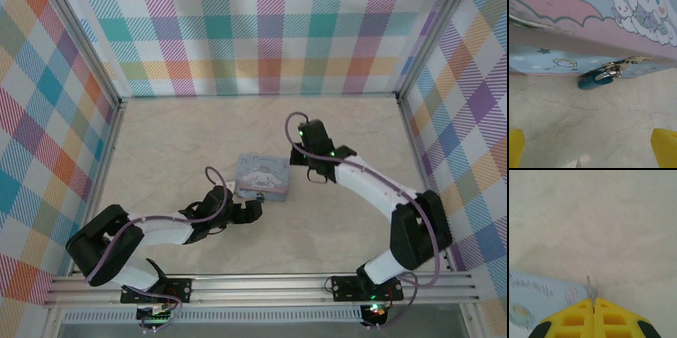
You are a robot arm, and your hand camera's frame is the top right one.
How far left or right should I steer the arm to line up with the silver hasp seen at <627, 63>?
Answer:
2.8 centimetres right
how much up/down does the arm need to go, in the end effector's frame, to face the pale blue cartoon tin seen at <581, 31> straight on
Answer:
6.7 centimetres up
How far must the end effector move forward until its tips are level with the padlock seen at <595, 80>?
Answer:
about 3.8 centimetres
